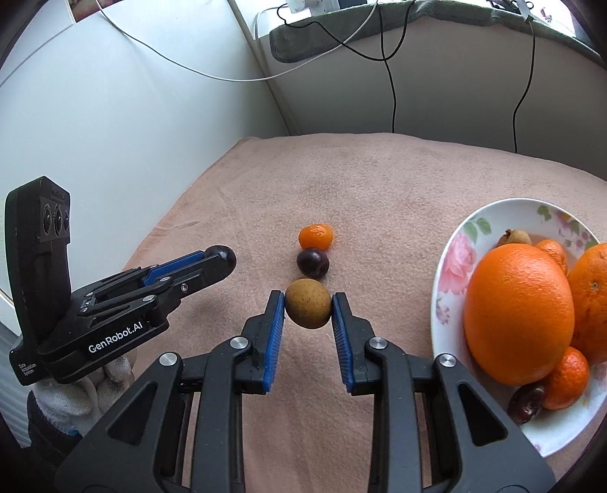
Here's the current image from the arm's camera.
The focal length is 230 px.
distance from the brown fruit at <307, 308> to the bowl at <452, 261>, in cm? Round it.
The estimated distance from the bowl at <452, 261> to the brown fruit at <307, 308> is 9 cm.

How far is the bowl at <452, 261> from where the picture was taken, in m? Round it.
The bowl at <452, 261> appears at a camera distance of 0.12 m.

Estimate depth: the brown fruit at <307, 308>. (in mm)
The distance from the camera to the brown fruit at <307, 308> is 110 mm.

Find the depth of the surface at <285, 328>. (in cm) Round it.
Looking through the camera, the surface at <285, 328> is about 16 cm away.

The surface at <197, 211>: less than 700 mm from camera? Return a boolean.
True

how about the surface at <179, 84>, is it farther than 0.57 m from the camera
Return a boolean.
False

